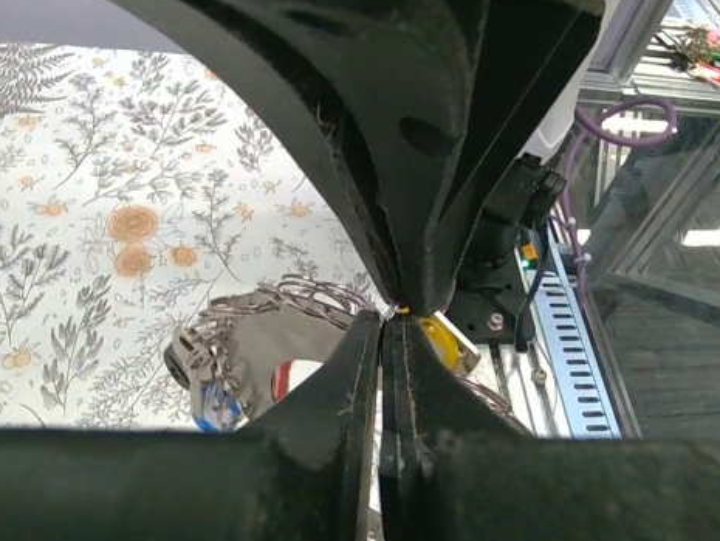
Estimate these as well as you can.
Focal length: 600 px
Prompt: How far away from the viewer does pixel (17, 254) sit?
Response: 48.0 cm

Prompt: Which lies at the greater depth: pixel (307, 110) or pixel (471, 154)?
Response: pixel (471, 154)

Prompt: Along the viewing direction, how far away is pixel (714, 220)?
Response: 61.0 cm

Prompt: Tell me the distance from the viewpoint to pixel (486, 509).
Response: 3.1 cm

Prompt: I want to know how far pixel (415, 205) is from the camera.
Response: 10.1 cm

